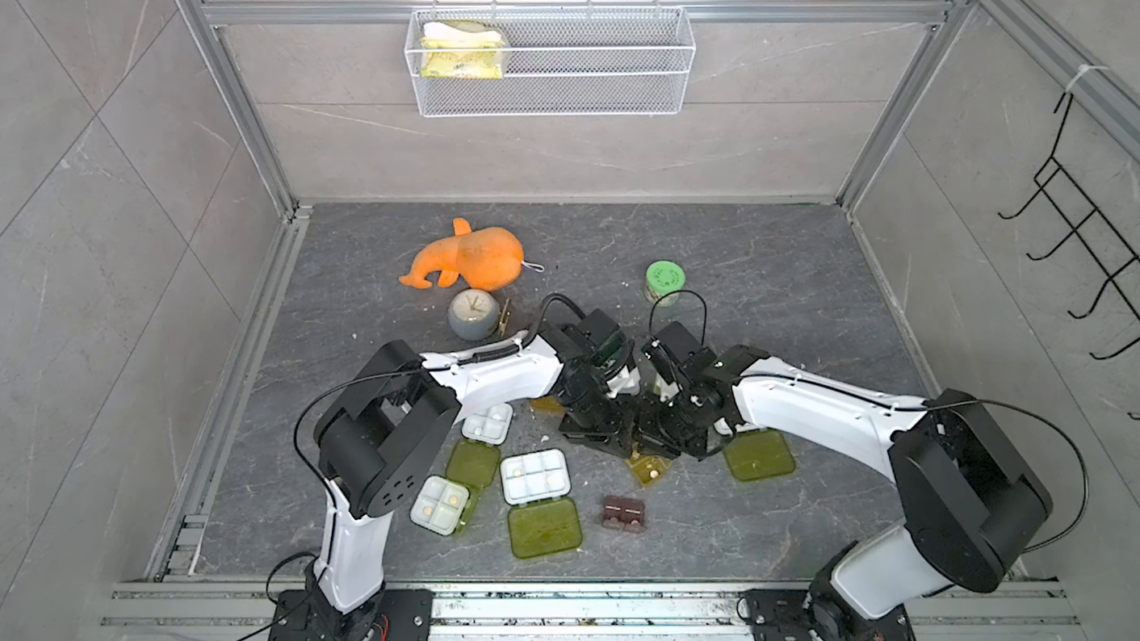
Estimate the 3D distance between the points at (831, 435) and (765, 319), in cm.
52.8
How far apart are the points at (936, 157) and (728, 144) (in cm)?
34.6
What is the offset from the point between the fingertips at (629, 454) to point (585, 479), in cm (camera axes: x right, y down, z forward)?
-6.1, 4.5, 1.9
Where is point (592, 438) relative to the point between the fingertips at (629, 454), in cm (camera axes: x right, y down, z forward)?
-5.8, -3.9, -5.3
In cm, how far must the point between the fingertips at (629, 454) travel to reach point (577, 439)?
9.4
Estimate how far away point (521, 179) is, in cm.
122.0
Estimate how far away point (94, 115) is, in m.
0.741
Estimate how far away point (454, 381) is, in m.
0.534
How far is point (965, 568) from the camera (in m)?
0.451
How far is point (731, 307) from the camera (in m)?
1.068
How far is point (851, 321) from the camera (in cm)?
105.0
